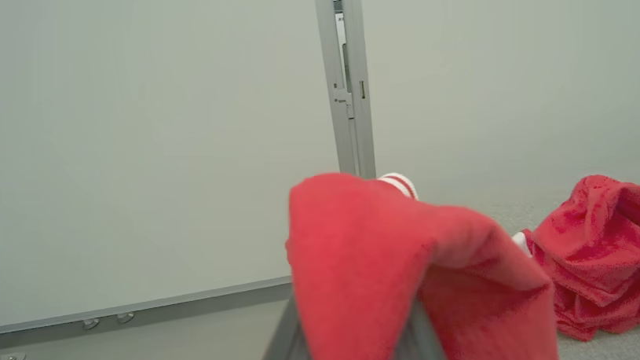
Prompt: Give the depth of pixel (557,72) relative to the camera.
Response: 77.8 cm

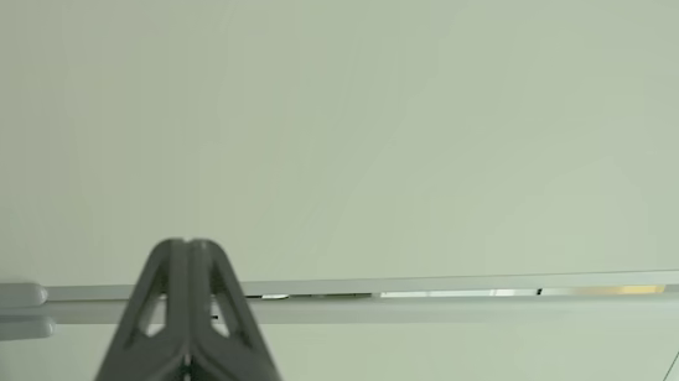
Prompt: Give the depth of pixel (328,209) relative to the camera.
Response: 84.7 cm

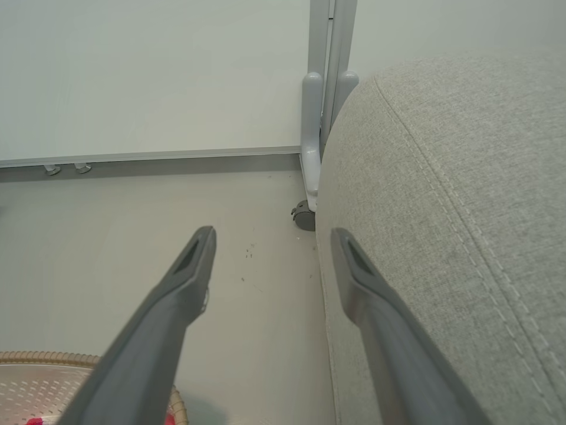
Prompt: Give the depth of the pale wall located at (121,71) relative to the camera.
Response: 53.0 cm

